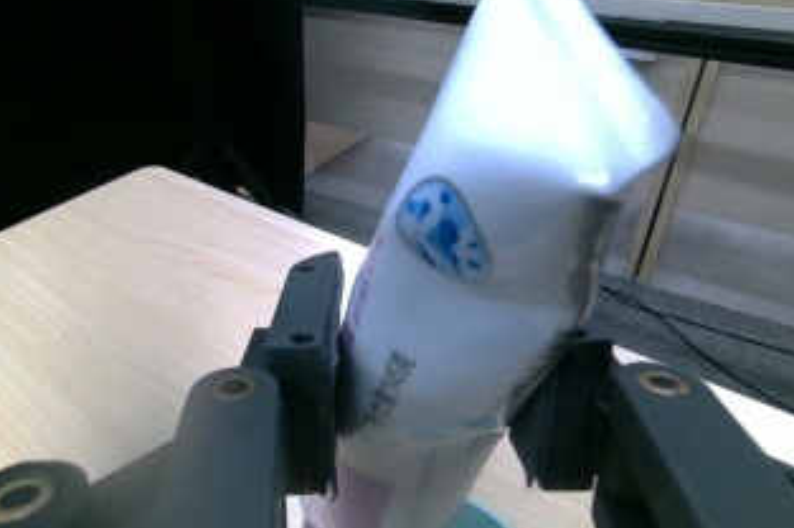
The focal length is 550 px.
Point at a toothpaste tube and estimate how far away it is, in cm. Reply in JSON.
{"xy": [549, 130], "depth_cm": 5.9}
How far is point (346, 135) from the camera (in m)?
2.243
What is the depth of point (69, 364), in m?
0.440
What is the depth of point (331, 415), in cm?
8.2
